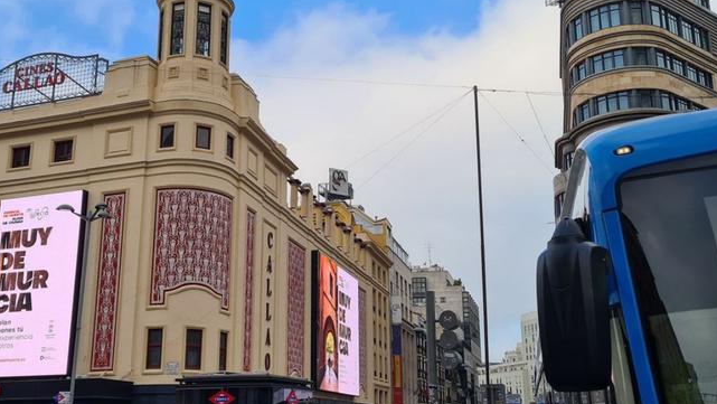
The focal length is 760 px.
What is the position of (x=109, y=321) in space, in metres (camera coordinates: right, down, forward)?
(-10.65, 5.11, 31.91)

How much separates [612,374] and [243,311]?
32.0 meters

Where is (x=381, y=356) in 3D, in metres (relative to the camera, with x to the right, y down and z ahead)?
(1.93, 12.91, 63.87)

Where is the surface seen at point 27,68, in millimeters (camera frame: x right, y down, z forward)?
(-16529, -6653, 37233)

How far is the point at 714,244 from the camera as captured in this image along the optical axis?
3.65m

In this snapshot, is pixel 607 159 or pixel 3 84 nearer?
pixel 607 159

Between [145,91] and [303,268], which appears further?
[303,268]

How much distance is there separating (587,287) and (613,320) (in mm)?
526

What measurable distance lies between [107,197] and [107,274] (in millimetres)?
3548

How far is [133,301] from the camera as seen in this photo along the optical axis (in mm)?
31745

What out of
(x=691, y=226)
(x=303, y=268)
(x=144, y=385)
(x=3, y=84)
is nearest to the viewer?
(x=691, y=226)

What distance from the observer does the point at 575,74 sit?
4963cm

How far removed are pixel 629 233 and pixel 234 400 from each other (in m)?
15.7

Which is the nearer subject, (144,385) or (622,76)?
(144,385)

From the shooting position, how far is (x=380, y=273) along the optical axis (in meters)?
67.2

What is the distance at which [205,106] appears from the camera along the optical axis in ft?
112

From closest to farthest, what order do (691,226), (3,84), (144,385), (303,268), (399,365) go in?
(691,226)
(144,385)
(3,84)
(303,268)
(399,365)

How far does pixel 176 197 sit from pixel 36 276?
7327 mm

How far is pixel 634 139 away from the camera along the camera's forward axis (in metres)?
4.06

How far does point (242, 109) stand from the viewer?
121 feet

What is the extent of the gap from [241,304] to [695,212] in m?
31.9

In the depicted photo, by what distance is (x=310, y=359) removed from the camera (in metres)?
44.5

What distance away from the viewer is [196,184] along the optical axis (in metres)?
33.2
